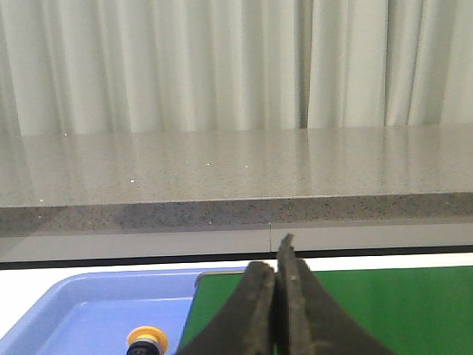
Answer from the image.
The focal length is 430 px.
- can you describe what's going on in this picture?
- a dark, blurry gripper reaches in from the bottom, over a blue tray and a flat green area. a small round object with a tan top and dark side sits in the tray. behind them there's a speckled stone-look counter or ledge with pale vertical curtains or blinds at the back.
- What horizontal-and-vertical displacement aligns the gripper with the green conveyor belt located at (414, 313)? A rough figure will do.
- 121 mm to the right and 154 mm down.
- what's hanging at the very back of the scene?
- pale vertical curtains or blinds
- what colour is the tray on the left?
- it's a light purplish blue.
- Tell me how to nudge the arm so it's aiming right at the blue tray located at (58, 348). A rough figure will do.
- Needs 212 mm to the left and 226 mm down to point at the blue tray located at (58, 348).
